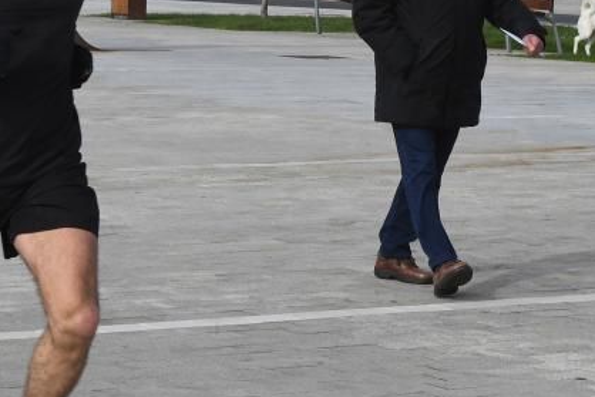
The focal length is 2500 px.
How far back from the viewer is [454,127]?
30.8ft

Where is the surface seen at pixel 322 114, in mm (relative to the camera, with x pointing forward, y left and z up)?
(16496, -165, 555)

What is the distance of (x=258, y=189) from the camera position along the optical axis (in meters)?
12.2

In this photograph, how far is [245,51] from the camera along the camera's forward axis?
23537 millimetres

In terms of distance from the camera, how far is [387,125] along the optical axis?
15.5 metres

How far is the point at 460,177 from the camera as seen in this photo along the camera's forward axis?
513 inches

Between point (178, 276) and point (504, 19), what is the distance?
1.57m

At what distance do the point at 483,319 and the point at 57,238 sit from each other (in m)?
3.48

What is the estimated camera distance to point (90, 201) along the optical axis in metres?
5.64

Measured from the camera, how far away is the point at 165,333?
27.2 feet

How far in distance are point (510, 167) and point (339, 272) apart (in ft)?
13.2

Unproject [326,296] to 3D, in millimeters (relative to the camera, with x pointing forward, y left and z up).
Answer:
(9120, -107, -358)

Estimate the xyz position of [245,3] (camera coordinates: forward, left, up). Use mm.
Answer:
(36902, 768, 2884)

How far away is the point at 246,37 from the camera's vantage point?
2621 cm

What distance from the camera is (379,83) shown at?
952 cm

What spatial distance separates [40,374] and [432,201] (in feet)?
13.1

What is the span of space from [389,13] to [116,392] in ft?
8.62
